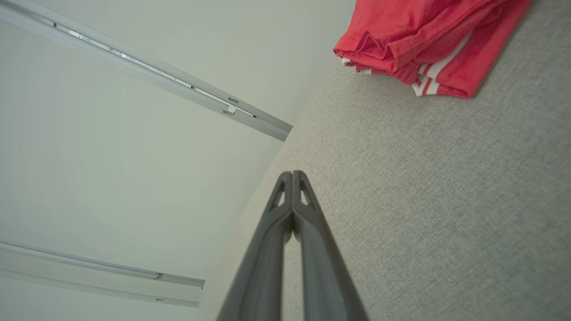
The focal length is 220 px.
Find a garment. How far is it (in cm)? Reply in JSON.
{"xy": [428, 40], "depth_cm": 15.6}
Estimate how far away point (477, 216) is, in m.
0.137
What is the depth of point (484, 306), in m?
0.121
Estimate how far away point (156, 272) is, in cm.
114.0
